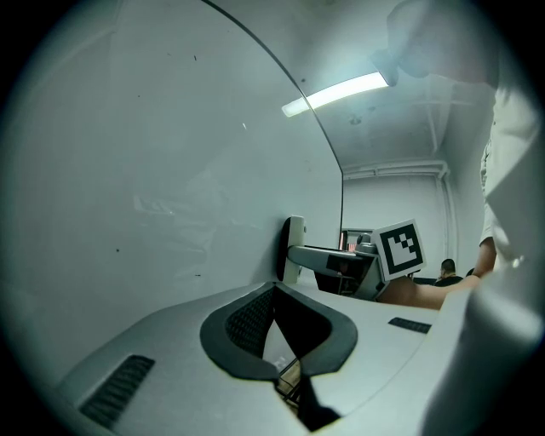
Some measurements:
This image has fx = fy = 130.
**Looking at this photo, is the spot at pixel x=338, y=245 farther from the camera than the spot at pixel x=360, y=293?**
Yes

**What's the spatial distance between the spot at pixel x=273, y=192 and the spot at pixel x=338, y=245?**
56.8 centimetres

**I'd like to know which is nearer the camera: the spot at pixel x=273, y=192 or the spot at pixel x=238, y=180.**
The spot at pixel x=238, y=180

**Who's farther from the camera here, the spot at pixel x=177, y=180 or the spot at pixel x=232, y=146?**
The spot at pixel x=232, y=146

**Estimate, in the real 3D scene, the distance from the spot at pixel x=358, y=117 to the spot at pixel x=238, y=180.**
234.6 centimetres

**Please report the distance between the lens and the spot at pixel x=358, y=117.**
142.8 centimetres

